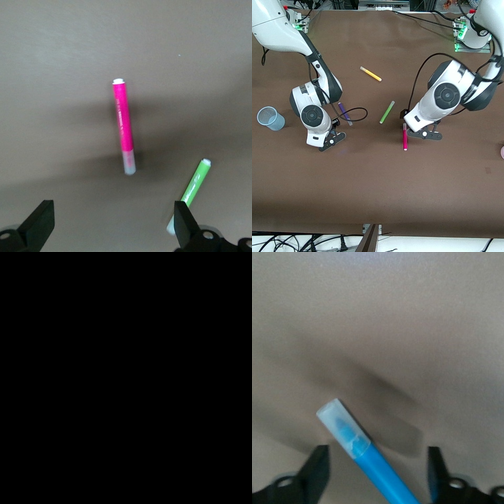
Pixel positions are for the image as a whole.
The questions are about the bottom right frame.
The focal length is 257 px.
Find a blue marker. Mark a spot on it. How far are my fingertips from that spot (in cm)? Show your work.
Where the fingertips would meet: pixel (380, 459), depth ≈ 16.4 cm
Blue marker: pixel (372, 465), depth ≈ 15.9 cm
Ahead = object depth - fingertip depth = 15.9 - 16.4 = -0.5 cm
Right of the fingertips ≈ -0.4 cm
Down from the fingertips ≈ 0.2 cm
Distance = √(ahead² + right² + down²) = √((-0.5)² + (-0.4)² + 0.2²) = 0.7 cm
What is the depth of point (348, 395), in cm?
15.3
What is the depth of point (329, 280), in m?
0.134
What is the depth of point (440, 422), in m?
0.159
